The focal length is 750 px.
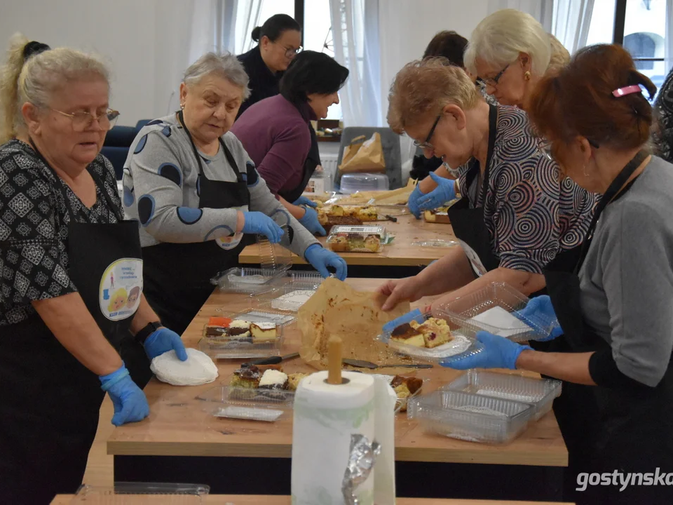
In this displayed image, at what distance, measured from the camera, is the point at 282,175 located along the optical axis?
369 centimetres

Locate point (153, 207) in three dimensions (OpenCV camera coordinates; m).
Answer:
(-0.63, -0.15, 2.57)

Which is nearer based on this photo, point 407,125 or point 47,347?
point 47,347

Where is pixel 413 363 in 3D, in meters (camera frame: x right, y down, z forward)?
(0.21, 0.31, 2.07)

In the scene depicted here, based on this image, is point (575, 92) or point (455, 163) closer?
point (575, 92)

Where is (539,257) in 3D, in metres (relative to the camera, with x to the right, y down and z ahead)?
(0.59, 0.01, 2.18)

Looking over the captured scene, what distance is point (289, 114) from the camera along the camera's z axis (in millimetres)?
3696

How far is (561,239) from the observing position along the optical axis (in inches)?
88.0

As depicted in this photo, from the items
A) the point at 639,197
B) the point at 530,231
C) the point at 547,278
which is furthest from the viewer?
the point at 530,231

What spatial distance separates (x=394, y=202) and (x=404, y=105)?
2.81 meters

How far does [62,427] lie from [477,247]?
4.36 feet

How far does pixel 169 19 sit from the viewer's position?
7.81 m

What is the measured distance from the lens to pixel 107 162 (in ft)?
6.96

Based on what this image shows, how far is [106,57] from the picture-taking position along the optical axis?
1.99 meters

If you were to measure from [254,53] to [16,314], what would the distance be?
3685 millimetres

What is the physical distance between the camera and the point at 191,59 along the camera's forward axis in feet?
25.8

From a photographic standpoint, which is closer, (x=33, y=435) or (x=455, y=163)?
(x=33, y=435)

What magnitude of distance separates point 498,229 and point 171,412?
1090 millimetres

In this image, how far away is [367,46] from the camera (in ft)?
25.9

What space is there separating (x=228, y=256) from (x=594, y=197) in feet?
4.64

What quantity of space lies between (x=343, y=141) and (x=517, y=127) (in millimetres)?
5352

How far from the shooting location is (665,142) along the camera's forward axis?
13.0 feet

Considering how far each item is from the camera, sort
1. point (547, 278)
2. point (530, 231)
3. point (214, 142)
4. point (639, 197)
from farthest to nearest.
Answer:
point (214, 142), point (530, 231), point (547, 278), point (639, 197)
